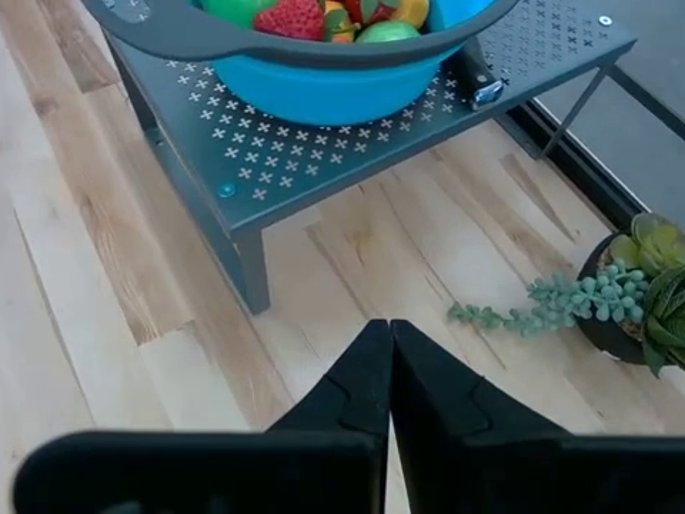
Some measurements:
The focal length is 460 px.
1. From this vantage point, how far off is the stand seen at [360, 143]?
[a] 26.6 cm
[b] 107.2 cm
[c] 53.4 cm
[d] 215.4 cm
[a]
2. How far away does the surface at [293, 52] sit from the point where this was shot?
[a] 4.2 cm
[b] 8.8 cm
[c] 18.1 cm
[c]
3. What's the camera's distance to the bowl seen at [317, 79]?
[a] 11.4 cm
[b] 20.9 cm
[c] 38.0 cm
[b]
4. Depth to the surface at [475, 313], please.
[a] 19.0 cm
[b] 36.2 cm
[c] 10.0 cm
[b]
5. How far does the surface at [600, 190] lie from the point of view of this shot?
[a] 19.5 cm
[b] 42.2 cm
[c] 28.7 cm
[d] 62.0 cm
[b]
